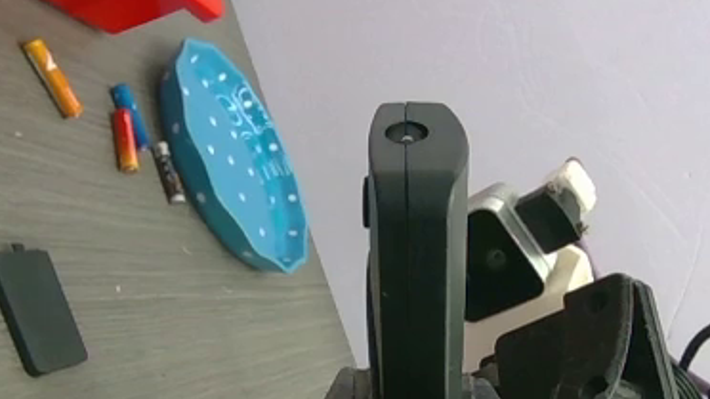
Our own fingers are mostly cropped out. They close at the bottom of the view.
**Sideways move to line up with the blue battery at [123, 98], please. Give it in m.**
0.19 m left

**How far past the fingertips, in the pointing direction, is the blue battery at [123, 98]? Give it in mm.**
321 mm

